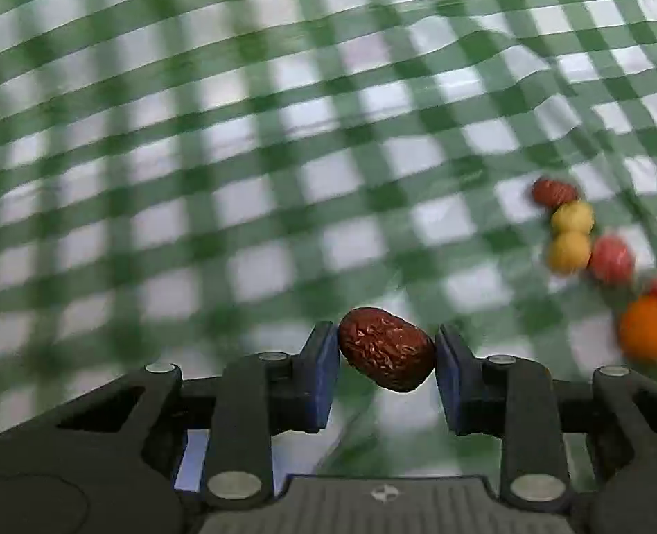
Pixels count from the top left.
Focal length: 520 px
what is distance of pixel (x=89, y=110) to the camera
Pixel (x=89, y=110) has a depth from the camera of 40.0 cm.
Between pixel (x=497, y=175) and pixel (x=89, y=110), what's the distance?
In the real scene, pixel (x=497, y=175) and pixel (x=89, y=110) are separated by 34.1 cm, point to point.
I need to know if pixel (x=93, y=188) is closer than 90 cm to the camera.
Yep.
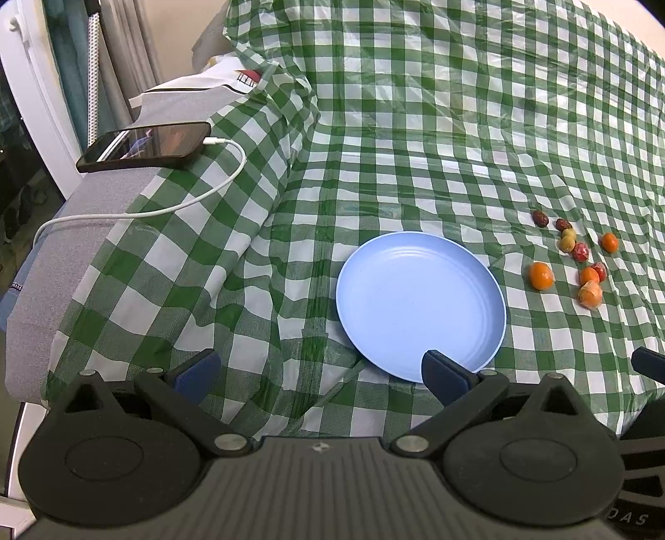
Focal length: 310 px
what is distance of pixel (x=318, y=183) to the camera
Pixel (x=318, y=183) has a depth from the camera of 48.1 cm.
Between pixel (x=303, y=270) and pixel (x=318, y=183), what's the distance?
In the real scene, pixel (x=303, y=270) and pixel (x=318, y=183) are separated by 17.3 cm, point to point.
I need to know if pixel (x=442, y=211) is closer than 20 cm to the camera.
Nope.
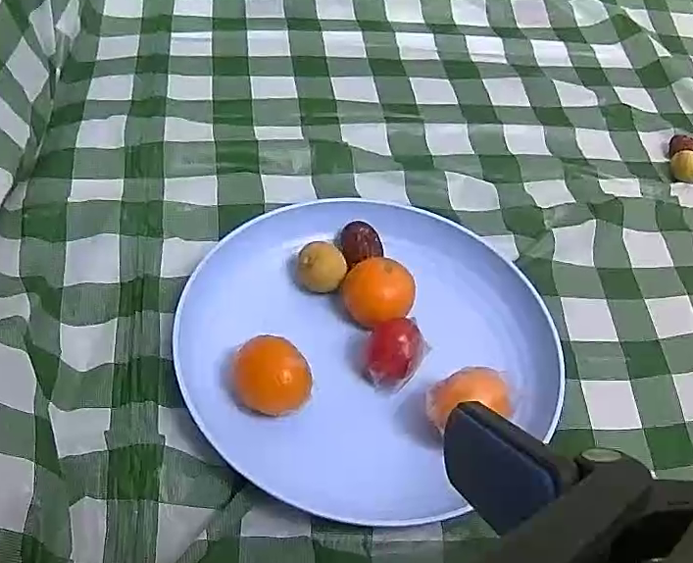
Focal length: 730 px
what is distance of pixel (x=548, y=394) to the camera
Pixel (x=548, y=394) has a depth from the camera of 35.8 cm.
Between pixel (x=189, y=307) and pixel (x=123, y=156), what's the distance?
In the real scene, pixel (x=189, y=307) and pixel (x=123, y=156) are separated by 14.7 cm, point to point.
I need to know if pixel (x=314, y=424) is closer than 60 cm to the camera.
Yep.
